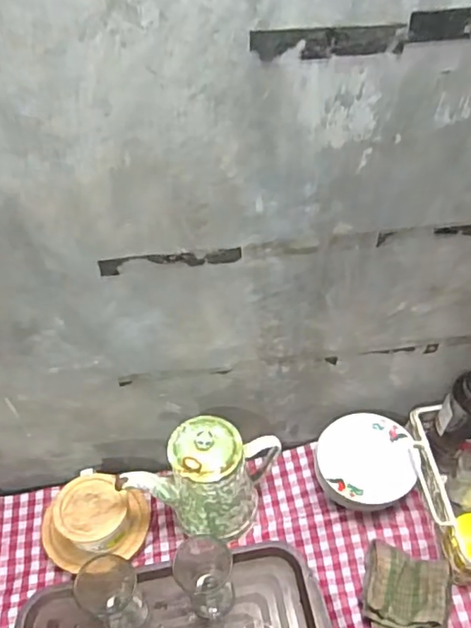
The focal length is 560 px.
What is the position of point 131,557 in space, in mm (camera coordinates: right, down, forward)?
(-150, 357, 772)

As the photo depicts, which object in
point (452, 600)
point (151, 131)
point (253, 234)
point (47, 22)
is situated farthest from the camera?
point (452, 600)

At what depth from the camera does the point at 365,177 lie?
57.4 cm

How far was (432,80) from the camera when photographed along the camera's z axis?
512 millimetres

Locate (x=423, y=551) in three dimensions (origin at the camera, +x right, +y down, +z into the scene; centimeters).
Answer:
(28.0, 35.4, 76.2)

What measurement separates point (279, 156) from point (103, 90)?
15.8 cm

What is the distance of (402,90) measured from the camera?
517 mm

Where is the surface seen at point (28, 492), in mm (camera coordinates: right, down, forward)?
(-337, 298, 904)

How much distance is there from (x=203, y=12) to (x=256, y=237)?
209 mm

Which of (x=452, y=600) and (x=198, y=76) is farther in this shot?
(x=452, y=600)

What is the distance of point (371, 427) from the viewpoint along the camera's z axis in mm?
839

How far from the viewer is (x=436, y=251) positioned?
2.141 ft

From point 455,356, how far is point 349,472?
9.05 inches

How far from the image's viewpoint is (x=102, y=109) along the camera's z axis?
505 millimetres

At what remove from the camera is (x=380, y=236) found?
0.629 metres

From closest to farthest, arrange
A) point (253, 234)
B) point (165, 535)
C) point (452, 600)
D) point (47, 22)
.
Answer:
point (47, 22) < point (253, 234) < point (452, 600) < point (165, 535)

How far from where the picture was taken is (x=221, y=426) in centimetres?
72.7

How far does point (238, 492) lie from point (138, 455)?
212 millimetres

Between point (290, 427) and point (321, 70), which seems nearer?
point (321, 70)

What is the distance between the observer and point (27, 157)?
20.58 inches

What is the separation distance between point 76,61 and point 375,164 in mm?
270

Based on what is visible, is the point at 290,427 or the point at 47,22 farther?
the point at 290,427

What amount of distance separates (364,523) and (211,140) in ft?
1.874
